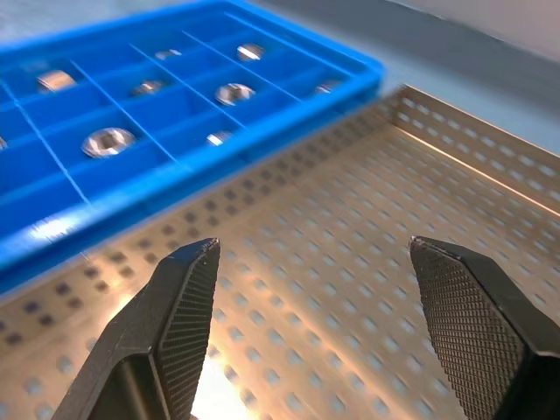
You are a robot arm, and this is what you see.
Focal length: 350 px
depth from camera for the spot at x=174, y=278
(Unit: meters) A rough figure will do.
Approximately 0.07m.
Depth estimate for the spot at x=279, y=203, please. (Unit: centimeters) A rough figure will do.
Estimated at 27cm.
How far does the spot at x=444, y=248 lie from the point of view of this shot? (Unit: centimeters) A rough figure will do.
9cm from the camera.
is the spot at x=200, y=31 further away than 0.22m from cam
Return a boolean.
True
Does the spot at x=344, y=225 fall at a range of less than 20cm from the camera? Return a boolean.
False
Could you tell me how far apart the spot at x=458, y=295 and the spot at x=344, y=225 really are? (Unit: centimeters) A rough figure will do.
Approximately 18cm.
